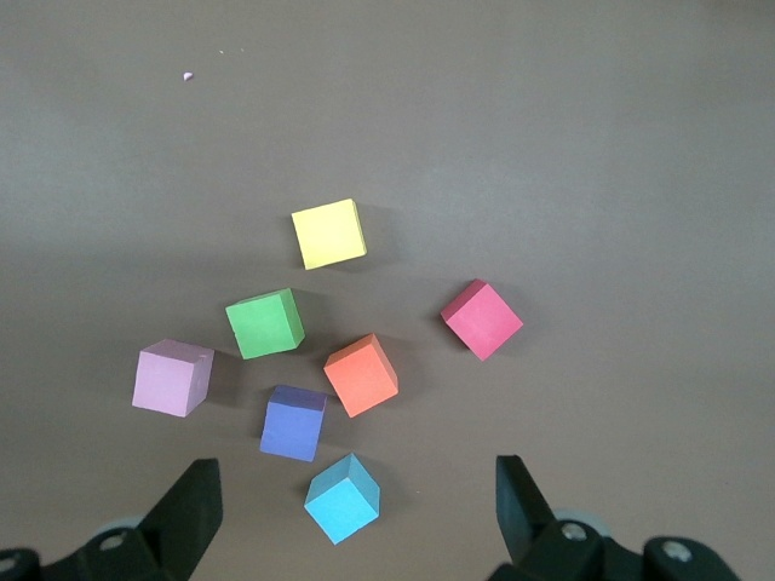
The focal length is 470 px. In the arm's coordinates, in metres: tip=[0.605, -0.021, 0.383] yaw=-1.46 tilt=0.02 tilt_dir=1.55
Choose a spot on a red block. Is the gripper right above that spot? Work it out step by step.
Red block: pixel (361, 375)
Where the gripper would land: (383, 305)
Error right in the image ≈ -0.024 m
Error up in the image ≈ -0.067 m
Image right, in the arm's axes = (cos(yaw), sin(yaw)) = (cos(-1.46), sin(-1.46)) = (0.111, -0.994)
Image up, in the arm's axes = (-sin(yaw), cos(yaw)) = (0.994, 0.111)
Move = error right · image right + error up · image up = -0.024 · (0.111, -0.994) + (-0.067) · (0.994, 0.111) = (-0.069, 0.016) m
Target = tip + move = (0.605, -0.021) + (-0.069, 0.016) = (0.536, -0.005) m
Length of the move = √((-0.069)² + 0.016²) = 0.071 m
Lined up (within 0.02 m)? 0.071 ≥ 0.02, so no
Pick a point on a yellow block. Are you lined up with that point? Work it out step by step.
Yellow block: pixel (329, 235)
Where the gripper would land: (383, 305)
Error right in the image ≈ -0.052 m
Error up in the image ≈ 0.081 m
Image right, in the arm's axes = (cos(yaw), sin(yaw)) = (cos(-1.46), sin(-1.46)) = (0.111, -0.994)
Image up, in the arm's axes = (-sin(yaw), cos(yaw)) = (0.994, 0.111)
Move = error right · image right + error up · image up = -0.052 · (0.111, -0.994) + 0.081 · (0.994, 0.111) = (0.075, 0.061) m
Target = tip + move = (0.605, -0.021) + (0.075, 0.061) = (0.680, 0.040) m
Length of the move = √(0.075² + 0.061²) = 0.097 m
Lined up (within 0.02 m)? 0.097 ≥ 0.02, so no
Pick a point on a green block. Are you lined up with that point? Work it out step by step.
Green block: pixel (264, 321)
Where the gripper would land: (383, 305)
Error right in the image ≈ -0.123 m
Error up in the image ≈ -0.006 m
Image right, in the arm's axes = (cos(yaw), sin(yaw)) = (cos(-1.46), sin(-1.46)) = (0.111, -0.994)
Image up, in the arm's axes = (-sin(yaw), cos(yaw)) = (0.994, 0.111)
Move = error right · image right + error up · image up = -0.123 · (0.111, -0.994) + (-0.006) · (0.994, 0.111) = (-0.020, 0.122) m
Target = tip + move = (0.605, -0.021) + (-0.020, 0.122) = (0.585, 0.101) m
Length of the move = √((-0.020)² + 0.122²) = 0.124 m
Lined up (within 0.02 m)? 0.124 ≥ 0.02, so no
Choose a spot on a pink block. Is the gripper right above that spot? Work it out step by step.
Pink block: pixel (173, 368)
Where the gripper would land: (383, 305)
Error right in the image ≈ -0.221 m
Error up in the image ≈ -0.055 m
Image right, in the arm's axes = (cos(yaw), sin(yaw)) = (cos(-1.46), sin(-1.46)) = (0.111, -0.994)
Image up, in the arm's axes = (-sin(yaw), cos(yaw)) = (0.994, 0.111)
Move = error right · image right + error up · image up = -0.221 · (0.111, -0.994) + (-0.055) · (0.994, 0.111) = (-0.079, 0.214) m
Target = tip + move = (0.605, -0.021) + (-0.079, 0.214) = (0.526, 0.193) m
Length of the move = √((-0.079)² + 0.214²) = 0.228 m
Lined up (within 0.02 m)? 0.228 ≥ 0.02, so no
